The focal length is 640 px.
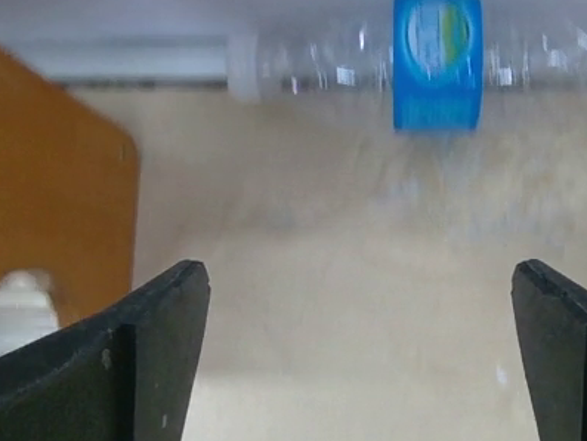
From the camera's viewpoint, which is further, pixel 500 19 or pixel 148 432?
pixel 500 19

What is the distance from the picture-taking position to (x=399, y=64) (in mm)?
276

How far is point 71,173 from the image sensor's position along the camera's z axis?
10.67 inches

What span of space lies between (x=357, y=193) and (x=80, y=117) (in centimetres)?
13.2

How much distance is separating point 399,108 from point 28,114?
0.15 meters

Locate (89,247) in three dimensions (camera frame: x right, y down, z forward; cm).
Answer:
(-8.7, 1.2, 28.9)

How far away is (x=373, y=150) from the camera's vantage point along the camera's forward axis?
0.32 m

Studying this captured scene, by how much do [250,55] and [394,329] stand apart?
0.521 ft

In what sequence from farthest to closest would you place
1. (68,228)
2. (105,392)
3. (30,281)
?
1. (68,228)
2. (30,281)
3. (105,392)

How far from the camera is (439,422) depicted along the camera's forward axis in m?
0.30

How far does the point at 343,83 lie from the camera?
0.33 meters

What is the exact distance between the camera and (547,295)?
0.12 m

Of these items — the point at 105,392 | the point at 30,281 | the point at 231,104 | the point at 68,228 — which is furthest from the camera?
the point at 231,104

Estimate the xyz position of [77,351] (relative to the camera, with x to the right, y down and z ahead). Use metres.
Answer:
(-0.031, 0.019, 0.096)

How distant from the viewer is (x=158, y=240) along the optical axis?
0.34 metres

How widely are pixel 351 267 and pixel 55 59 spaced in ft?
0.64

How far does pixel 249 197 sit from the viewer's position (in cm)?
33.1

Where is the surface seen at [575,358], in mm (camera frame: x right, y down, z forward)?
(47, 23, 102)

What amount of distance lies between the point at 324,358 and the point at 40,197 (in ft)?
0.49

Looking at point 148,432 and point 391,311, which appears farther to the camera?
point 391,311

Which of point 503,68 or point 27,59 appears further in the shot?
point 27,59

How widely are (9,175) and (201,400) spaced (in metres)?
0.15

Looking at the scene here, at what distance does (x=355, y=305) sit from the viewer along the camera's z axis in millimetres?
315
